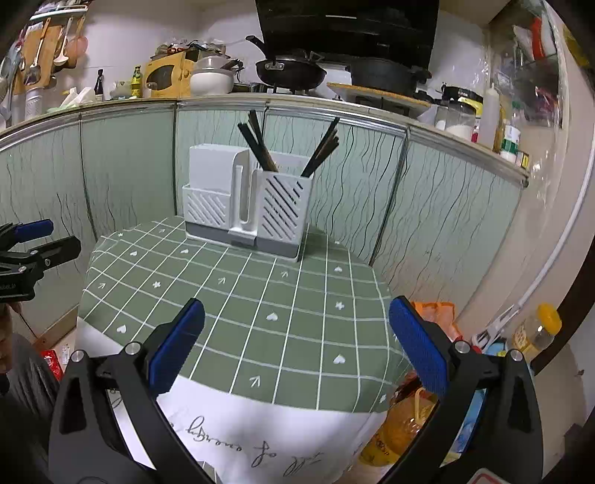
Prompt: Judge whether the point at (288, 217) lies more than 10 inches away from the camera. Write 1 for yes and 0 for no.
Response: 1

Prompt: What's the as-the-crow-flies distance from the point at (338, 135) to the point at (404, 277)? A rough figure will do.
Response: Best guess: 20 inches.

Prompt: What's the distance to the point at (338, 135) from the camera position? A rough figure will do.
Response: Roughly 24 inches.

